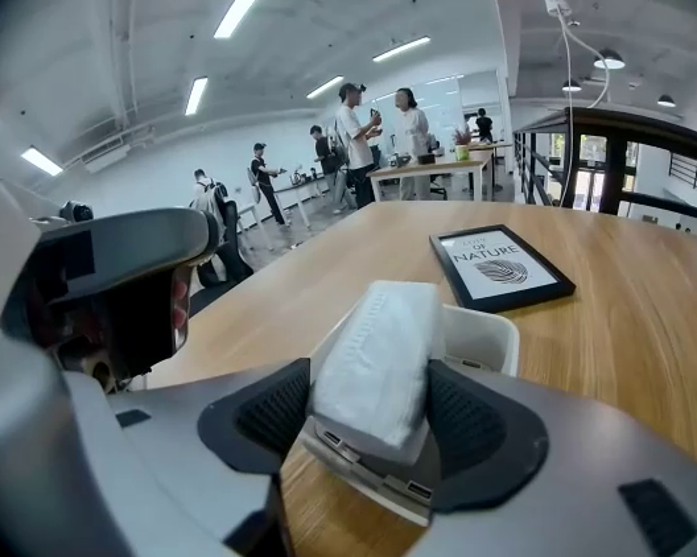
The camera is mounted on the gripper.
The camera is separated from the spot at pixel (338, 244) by 47 centimetres.
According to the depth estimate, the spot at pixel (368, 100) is 376 centimetres from the camera.
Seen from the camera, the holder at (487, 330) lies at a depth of 13 centimetres.
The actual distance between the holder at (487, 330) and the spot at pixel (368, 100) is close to 562 centimetres.
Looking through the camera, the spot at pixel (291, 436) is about 8 centimetres away.
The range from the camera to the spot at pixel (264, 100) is 390 centimetres.
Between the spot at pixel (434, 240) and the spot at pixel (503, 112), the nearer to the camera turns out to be the spot at pixel (434, 240).
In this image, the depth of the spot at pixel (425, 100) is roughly 328 centimetres.
